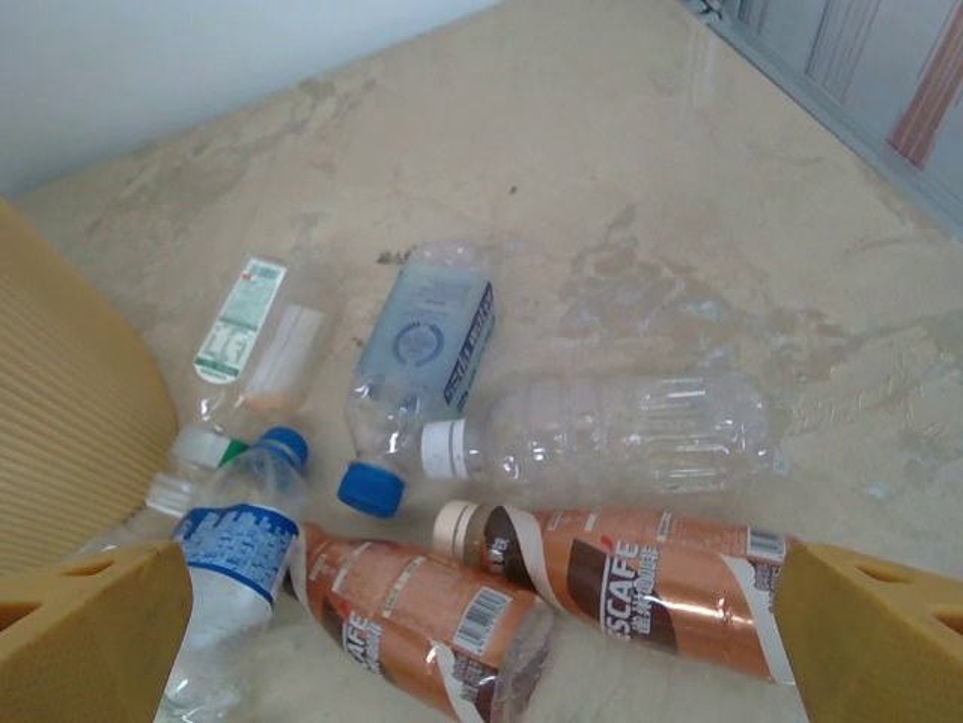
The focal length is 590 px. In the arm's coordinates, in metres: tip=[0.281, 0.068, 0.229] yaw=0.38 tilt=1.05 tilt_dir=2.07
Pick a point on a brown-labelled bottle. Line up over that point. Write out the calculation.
Brown-labelled bottle: pixel (673, 583)
Going straight down, the gripper lands at: (576, 681)
Offset right in the image ≈ 0.044 m
Offset up in the image ≈ 0.030 m
Image right, in the arm's axes = (cos(yaw), sin(yaw)) = (cos(0.38), sin(0.38)) = (0.929, 0.371)
Image up, in the arm's axes = (-sin(yaw), cos(yaw)) = (-0.371, 0.929)
Move = offset right * image right + offset up * image up = 0.044 * (0.929, 0.371) + 0.030 * (-0.371, 0.929) = (0.030, 0.044) m
Goal = tip + move = (0.281, 0.068) + (0.030, 0.044) = (0.311, 0.112) m
Distance to move = sqrt(0.030^2 + 0.044^2) = 0.053 m
Lined up before moving (within 0.02 m)? 0.053 >= 0.02, so no
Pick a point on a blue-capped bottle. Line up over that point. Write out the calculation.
Blue-capped bottle: pixel (423, 354)
Going straight down, the gripper lands at: (576, 681)
Offset right in the image ≈ -0.066 m
Offset up in the image ≈ 0.151 m
Image right, in the arm's axes = (cos(yaw), sin(yaw)) = (cos(0.38), sin(0.38)) = (0.929, 0.371)
Image up, in the arm's axes = (-sin(yaw), cos(yaw)) = (-0.371, 0.929)
Move = offset right * image right + offset up * image up = -0.066 * (0.929, 0.371) + 0.151 * (-0.371, 0.929) = (-0.117, 0.116) m
Goal = tip + move = (0.281, 0.068) + (-0.117, 0.116) = (0.164, 0.184) m
Distance to move = sqrt((-0.117)^2 + 0.116^2) = 0.165 m
Lined up before moving (within 0.02 m)? 0.165 >= 0.02, so no
